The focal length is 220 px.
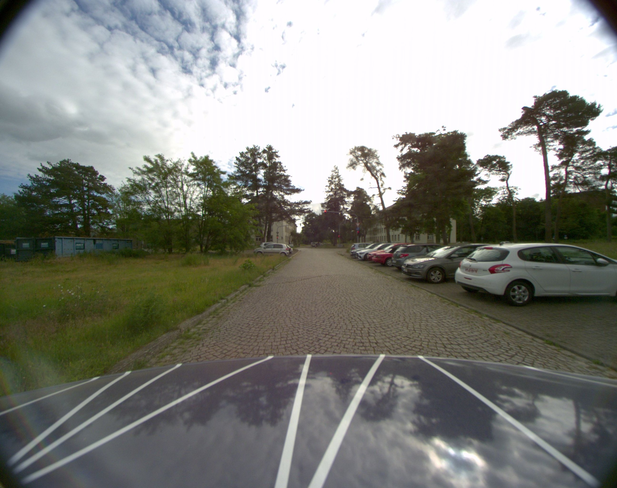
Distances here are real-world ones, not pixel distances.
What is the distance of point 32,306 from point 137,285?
2.78m

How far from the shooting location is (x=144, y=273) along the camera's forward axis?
37.2 feet

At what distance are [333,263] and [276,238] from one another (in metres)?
57.0

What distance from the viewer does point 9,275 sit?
10.2 m

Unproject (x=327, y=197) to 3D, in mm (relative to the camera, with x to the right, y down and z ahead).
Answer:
(5483, -15255, 67653)

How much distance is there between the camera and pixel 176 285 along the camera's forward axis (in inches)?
313

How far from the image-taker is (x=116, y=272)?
1190 centimetres

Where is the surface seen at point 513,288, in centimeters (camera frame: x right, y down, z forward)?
(476, 97, 506)

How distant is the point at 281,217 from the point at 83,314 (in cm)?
3585

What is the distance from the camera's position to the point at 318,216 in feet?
258

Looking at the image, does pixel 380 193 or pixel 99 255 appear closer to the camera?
pixel 99 255

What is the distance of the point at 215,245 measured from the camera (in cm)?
2128

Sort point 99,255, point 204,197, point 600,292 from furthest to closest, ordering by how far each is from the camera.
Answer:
1. point 204,197
2. point 99,255
3. point 600,292

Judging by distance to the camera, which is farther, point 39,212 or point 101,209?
point 101,209

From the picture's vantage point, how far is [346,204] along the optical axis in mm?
67638

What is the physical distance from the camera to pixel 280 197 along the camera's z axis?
46420mm

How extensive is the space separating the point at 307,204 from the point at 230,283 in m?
36.0

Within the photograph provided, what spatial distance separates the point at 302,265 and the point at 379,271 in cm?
562

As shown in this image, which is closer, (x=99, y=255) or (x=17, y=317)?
(x=17, y=317)

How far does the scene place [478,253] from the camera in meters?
6.34

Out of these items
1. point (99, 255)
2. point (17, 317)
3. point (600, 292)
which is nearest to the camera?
point (17, 317)

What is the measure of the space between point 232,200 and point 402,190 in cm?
3863

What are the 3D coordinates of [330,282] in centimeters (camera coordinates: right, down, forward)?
(83, 144, 853)
